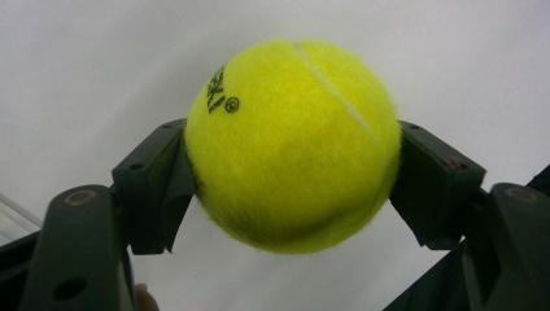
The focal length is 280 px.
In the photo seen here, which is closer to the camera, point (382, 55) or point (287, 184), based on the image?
point (287, 184)

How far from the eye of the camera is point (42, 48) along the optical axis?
0.135 m

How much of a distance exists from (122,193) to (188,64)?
0.092 metres

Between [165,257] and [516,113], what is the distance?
0.761ft

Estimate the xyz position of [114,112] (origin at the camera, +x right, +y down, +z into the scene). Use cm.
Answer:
(-8.2, -2.2, 14.5)

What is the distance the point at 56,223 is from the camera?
0.061 metres

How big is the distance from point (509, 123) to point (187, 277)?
22.1 centimetres

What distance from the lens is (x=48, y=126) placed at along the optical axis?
0.142 meters

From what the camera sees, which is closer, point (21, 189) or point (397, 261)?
point (21, 189)

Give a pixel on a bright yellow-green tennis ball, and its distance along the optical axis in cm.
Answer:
(292, 147), 5.9 cm

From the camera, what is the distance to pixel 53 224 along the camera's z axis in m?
0.060

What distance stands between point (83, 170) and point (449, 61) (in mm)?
213

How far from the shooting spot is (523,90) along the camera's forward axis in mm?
170

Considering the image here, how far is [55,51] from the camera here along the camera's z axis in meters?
0.136

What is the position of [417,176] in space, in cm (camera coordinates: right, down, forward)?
(4.4, 0.7, 8.6)

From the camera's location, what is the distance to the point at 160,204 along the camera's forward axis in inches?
3.03

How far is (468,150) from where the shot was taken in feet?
0.573
